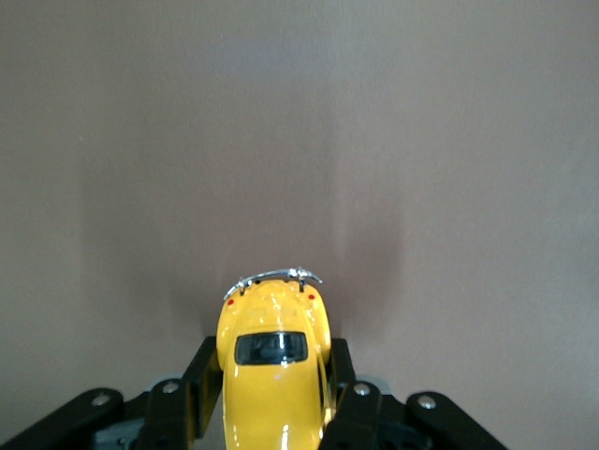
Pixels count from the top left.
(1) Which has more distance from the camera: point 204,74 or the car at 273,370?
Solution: point 204,74
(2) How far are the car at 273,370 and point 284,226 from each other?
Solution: 5.9 centimetres
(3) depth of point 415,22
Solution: 15.7 centimetres
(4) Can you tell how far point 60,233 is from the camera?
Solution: 16.1 centimetres
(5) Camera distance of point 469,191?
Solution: 15.9 centimetres
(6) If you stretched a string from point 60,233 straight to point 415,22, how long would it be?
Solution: 18.2 centimetres
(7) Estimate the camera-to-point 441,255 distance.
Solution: 16.0 centimetres
